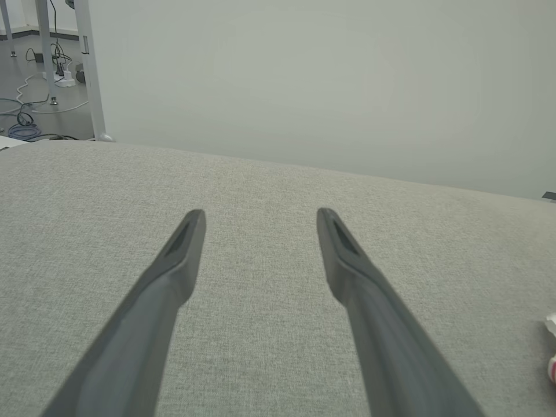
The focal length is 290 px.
The depth of point <194, 116> is 61.3 centimetres.
Comparing how far point <330, 20> and point <179, 380> are from the camera, the farther is point <330, 20>.
Depth comparison of point <289, 392> and point <497, 230>: the farther is point <497, 230>.
The offset in depth of point <379, 145> relative to point <14, 399> is 53.2 centimetres.
From point <379, 145> to point <497, 230> it is 33.7 centimetres.
